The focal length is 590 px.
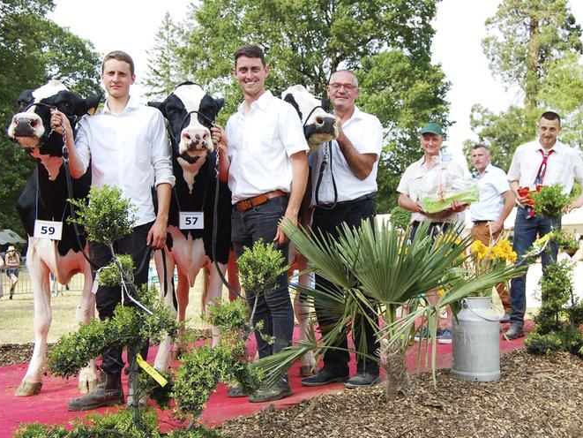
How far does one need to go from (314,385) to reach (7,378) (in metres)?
2.88

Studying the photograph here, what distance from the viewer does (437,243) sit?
3622 mm

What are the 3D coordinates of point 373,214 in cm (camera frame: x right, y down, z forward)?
(62, -4, 447)

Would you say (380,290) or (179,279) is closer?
(380,290)

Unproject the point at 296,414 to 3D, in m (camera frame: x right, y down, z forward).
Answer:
(0.03, 1.09, 3.30)

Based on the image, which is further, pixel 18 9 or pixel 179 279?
pixel 18 9

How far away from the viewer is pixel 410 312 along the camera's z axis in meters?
3.76

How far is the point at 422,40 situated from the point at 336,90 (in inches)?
839

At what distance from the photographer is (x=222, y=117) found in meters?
22.9

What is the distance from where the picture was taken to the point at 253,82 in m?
4.18

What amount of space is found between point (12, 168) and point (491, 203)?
2405 centimetres

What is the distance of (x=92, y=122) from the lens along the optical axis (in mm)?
4119

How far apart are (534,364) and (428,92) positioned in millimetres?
19232

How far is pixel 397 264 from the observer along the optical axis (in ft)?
11.1

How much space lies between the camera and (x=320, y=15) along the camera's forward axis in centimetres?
2376

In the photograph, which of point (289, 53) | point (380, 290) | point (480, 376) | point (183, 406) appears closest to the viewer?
point (183, 406)

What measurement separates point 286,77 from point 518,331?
18890mm

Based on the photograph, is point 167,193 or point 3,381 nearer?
point 167,193

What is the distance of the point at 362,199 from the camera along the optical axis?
451 centimetres

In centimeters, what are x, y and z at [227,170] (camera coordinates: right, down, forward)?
(-47, -36, 438)

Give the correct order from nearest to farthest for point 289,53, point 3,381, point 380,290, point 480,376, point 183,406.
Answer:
point 183,406 < point 380,290 < point 480,376 < point 3,381 < point 289,53

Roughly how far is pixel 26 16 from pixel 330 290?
25.7 m

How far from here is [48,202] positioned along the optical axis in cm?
438
